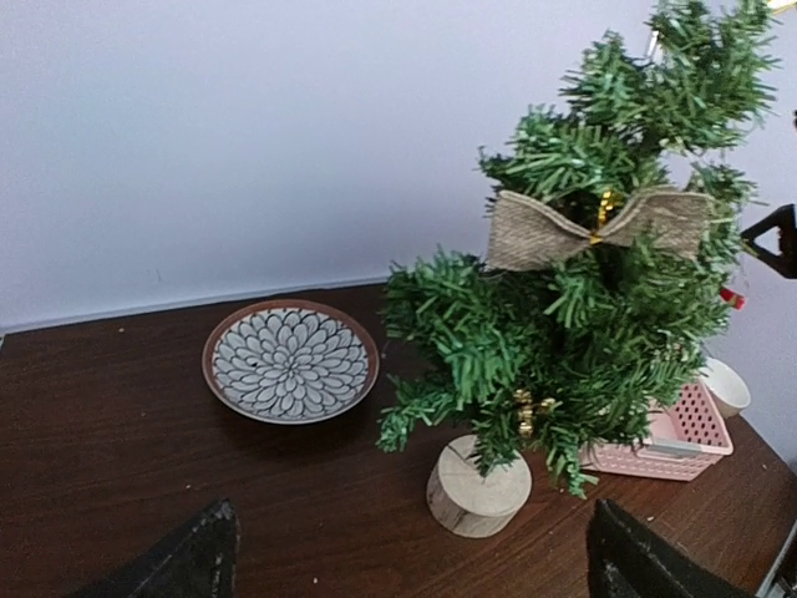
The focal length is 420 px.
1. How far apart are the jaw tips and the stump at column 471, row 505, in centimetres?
The gap is 28.2 centimetres.
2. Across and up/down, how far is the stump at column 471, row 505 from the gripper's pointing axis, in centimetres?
Go 5.2 centimetres right and 21.1 centimetres down.
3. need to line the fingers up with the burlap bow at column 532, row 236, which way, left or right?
Looks like right.
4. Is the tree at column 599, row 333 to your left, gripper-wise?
No
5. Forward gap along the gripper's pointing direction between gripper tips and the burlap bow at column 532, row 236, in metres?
Around 0.133 metres forward.
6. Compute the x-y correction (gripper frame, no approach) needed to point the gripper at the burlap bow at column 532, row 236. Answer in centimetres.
Go 5.8 centimetres right and 3.9 centimetres up.
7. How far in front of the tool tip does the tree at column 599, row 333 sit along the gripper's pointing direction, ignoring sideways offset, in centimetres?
About 9.9 centimetres along the axis.
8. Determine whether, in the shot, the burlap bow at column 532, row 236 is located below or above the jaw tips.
The burlap bow at column 532, row 236 appears above the jaw tips in the shot.
